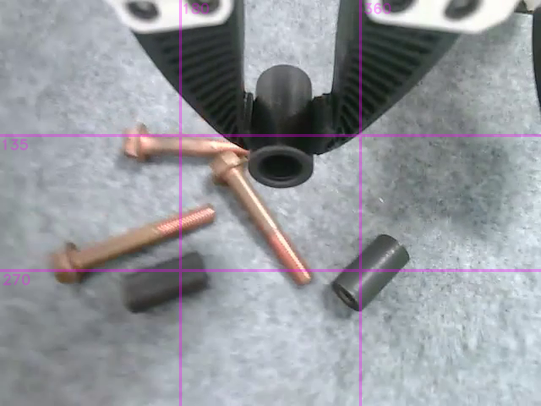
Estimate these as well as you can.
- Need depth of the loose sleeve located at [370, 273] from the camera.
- 17 cm
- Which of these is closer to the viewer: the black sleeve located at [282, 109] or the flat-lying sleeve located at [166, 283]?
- the black sleeve
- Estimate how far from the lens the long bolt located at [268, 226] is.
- 18 cm
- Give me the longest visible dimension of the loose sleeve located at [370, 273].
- 4 cm
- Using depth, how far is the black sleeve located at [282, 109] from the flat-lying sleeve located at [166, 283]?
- 9 cm
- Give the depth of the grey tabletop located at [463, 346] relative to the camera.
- 17 cm
